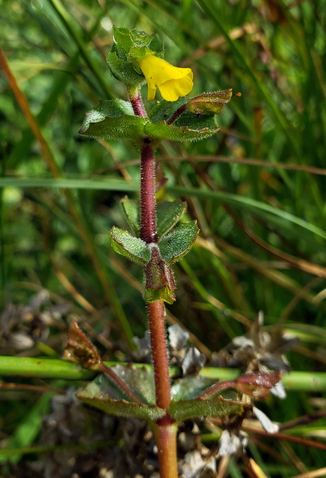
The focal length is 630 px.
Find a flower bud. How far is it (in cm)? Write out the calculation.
Pixel: (158, 279)
Endpoints: (153, 244), (161, 300)
Size in the image = √((161 − 153)² + (300 − 244)²) = 57 px
Physical size ≈ 1.3 cm
Depth = focal length × physical size / size in the image = 630 × 1.3 / 57 = 14.4 cm
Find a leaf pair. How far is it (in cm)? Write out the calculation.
Pixel: (146, 391)
Endpoints: (80, 392), (241, 405)
Size in the image = √((241 − 80)² + (405 − 392)²) = 162 px
Physical size ≈ 4.3 cm
Depth = focal length × physical size / size in the image = 630 × 4.3 / 162 = 16.7 cm
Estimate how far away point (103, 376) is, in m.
0.180
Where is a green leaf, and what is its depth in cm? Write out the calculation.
Pixel: (124, 408)
Endpoints: (76, 395), (163, 416)
Size in the image = √((163 − 76)² + (416 − 395)²) = 89 px
Physical size ≈ 2.3 cm
Depth = focal length × physical size / size in the image = 630 × 2.3 / 89 = 16.3 cm
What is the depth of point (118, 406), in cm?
16.3
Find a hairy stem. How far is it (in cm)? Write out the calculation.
Pixel: (156, 314)
Endpoints: (138, 96), (170, 475)
Size in the image = √((170 − 138)² + (475 − 96)²) = 380 px
Physical size ≈ 10.0 cm
Depth = focal length × physical size / size in the image = 630 × 10.0 / 380 = 16.6 cm
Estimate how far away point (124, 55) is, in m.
0.160
